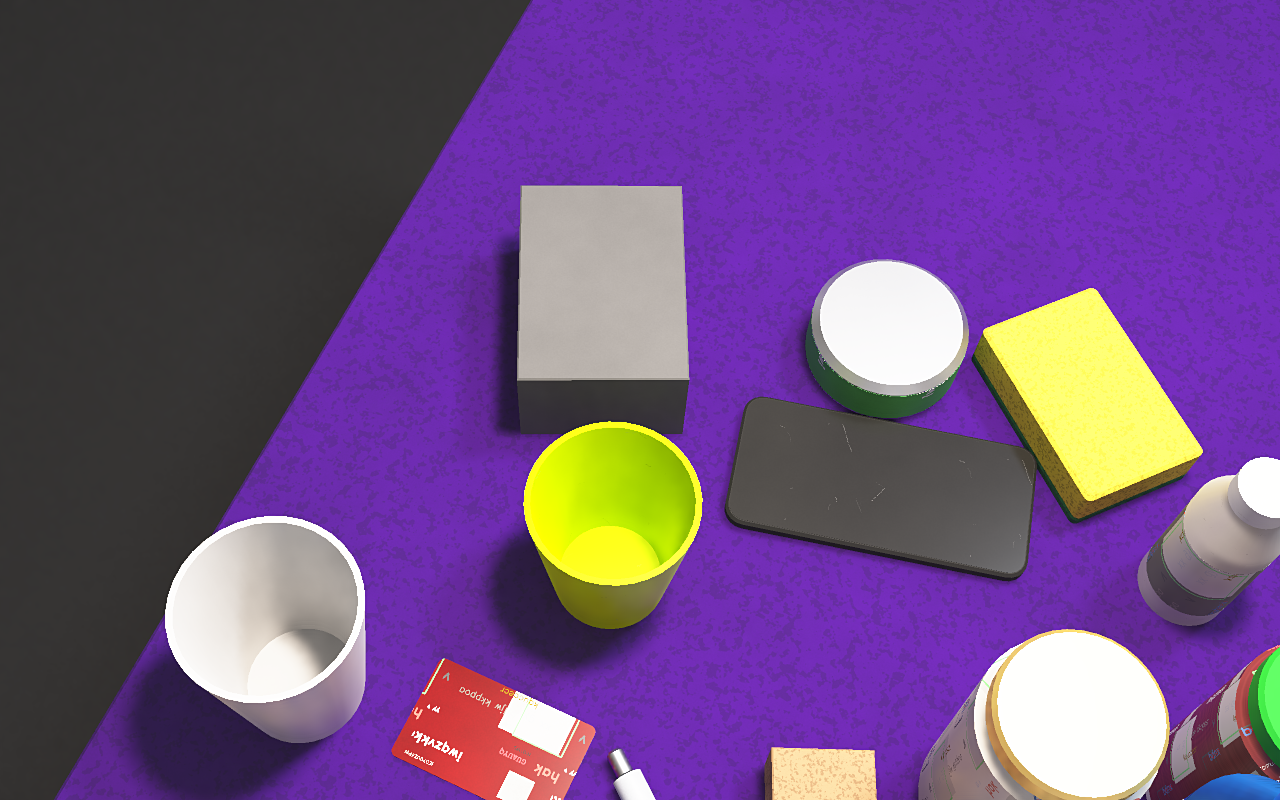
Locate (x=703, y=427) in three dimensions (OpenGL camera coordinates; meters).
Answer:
(0.034, -0.015, -0.857)

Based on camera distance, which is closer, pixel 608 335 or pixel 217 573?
pixel 217 573

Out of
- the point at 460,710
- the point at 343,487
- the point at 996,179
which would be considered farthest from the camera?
the point at 996,179

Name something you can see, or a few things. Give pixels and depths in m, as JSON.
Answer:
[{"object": "can", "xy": [886, 338], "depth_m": 0.846}, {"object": "phone", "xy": [883, 488], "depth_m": 0.835}]

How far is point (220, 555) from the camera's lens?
712 mm

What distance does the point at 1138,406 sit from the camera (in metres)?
0.83

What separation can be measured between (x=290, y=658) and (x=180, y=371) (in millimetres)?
1147

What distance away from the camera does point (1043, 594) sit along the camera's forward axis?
2.687 feet

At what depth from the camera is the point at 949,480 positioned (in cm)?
83.8

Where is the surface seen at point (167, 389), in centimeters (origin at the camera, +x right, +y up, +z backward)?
(-55.0, 1.2, -185.0)

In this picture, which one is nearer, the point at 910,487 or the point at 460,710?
the point at 460,710

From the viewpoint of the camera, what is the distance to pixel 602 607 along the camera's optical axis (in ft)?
2.48

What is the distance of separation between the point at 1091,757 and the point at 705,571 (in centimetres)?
24.5

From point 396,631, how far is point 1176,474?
41.4 centimetres

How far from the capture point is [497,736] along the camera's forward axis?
0.77 meters

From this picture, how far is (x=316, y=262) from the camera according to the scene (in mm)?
1937

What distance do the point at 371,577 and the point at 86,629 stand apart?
1023 mm

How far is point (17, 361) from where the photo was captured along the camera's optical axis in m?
1.86
